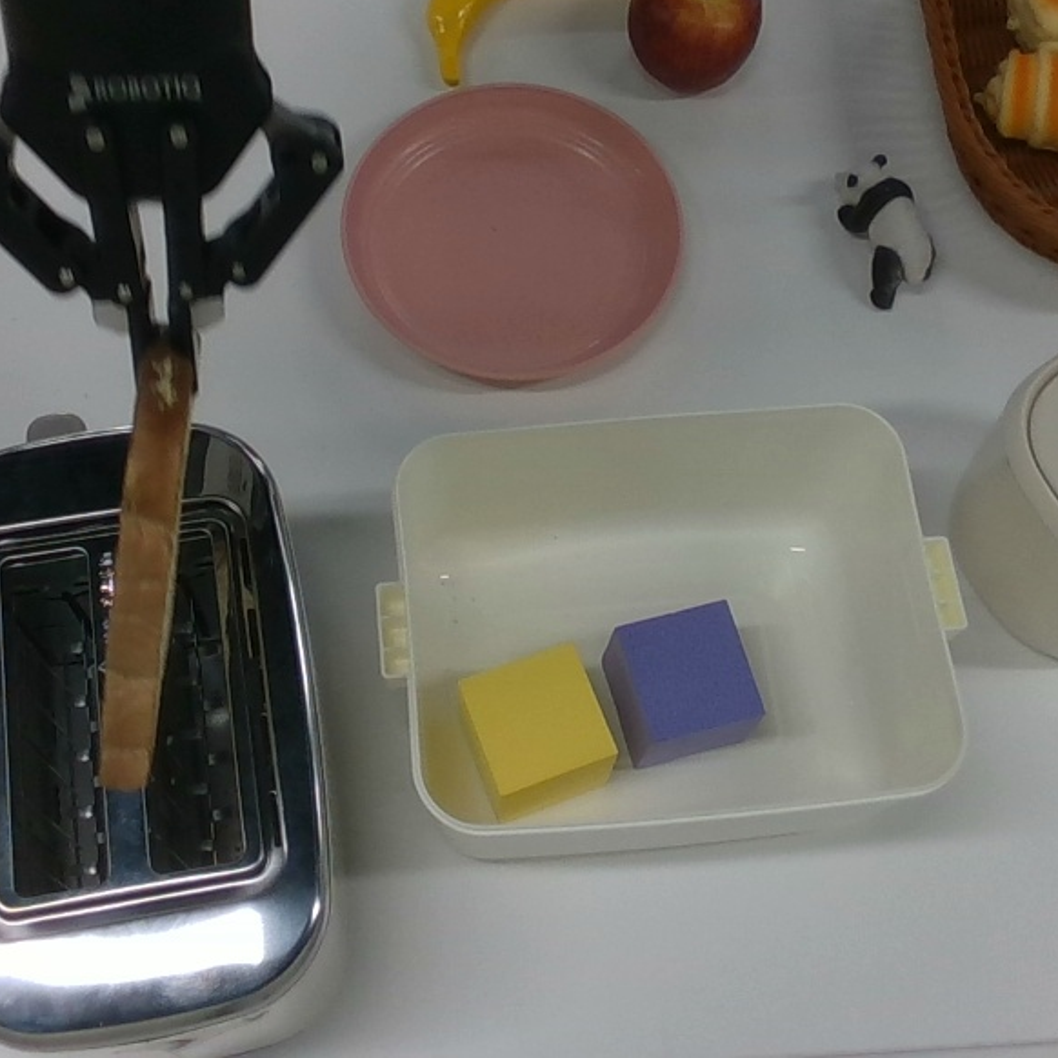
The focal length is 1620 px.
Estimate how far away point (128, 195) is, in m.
0.518
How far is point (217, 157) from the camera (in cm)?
51.4
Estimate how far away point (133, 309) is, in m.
0.541
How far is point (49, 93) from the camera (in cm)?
49.6
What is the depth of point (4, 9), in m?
0.477
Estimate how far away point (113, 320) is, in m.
0.547
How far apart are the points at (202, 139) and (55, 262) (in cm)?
6.5
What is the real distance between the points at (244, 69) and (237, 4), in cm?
2.4
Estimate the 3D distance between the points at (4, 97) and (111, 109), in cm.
3.2
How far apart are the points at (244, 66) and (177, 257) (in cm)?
6.9
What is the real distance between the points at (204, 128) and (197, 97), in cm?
1.0
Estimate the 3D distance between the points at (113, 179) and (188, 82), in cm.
3.9
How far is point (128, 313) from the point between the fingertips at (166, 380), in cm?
3.7
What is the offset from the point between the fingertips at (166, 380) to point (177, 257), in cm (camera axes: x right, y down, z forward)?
1.1, -4.0, -3.9
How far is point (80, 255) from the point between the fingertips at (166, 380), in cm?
5.8
